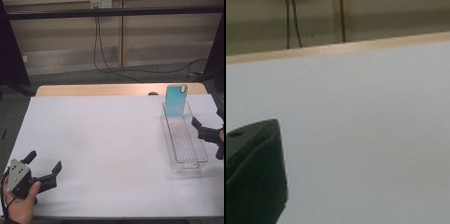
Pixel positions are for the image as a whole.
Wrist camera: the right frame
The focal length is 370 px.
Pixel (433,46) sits 44.6 centimeters from the camera.
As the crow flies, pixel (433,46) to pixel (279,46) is 115.3 centimeters.
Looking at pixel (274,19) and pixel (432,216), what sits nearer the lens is pixel (432,216).
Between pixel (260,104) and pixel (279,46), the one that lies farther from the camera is pixel (279,46).
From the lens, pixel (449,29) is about 172.6 centimeters away.
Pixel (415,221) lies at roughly 21.2 centimeters from the camera.
